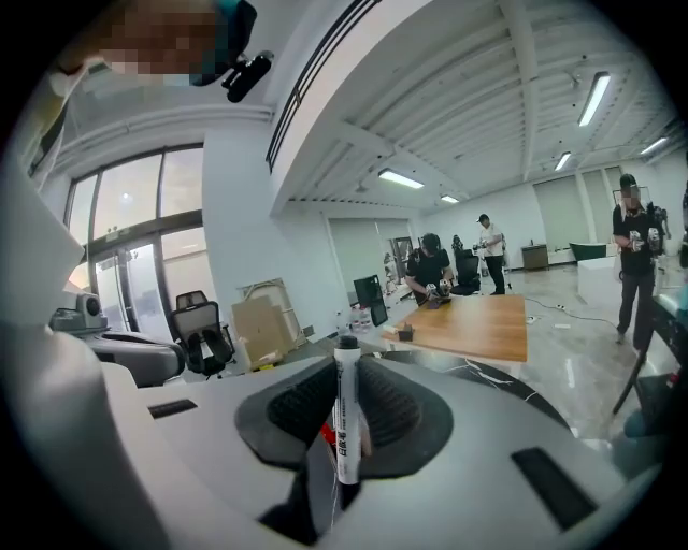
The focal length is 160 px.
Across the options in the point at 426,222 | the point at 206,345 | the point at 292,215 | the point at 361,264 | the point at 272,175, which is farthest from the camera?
the point at 426,222

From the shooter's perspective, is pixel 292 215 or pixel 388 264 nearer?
pixel 292 215

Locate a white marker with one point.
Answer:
(347, 414)

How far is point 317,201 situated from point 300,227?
81.3 cm

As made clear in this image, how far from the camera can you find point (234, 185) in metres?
2.617

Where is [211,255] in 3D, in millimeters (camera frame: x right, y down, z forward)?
(-2397, -342, 2401)

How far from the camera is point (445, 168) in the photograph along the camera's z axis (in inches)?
115.90

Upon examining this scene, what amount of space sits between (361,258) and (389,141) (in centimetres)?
275.4

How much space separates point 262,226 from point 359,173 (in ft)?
6.974

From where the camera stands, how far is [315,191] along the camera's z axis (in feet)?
10.305

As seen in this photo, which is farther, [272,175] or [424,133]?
[272,175]

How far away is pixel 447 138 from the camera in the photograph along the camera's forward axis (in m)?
1.972

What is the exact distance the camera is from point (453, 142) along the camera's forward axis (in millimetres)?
2076

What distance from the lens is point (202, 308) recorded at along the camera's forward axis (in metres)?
1.384

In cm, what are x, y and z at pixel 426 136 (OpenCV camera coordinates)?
(128.4, -219.2, 196.6)

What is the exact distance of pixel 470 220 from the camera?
4.527m

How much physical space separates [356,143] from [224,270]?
9.519 ft

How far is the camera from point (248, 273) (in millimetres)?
2716
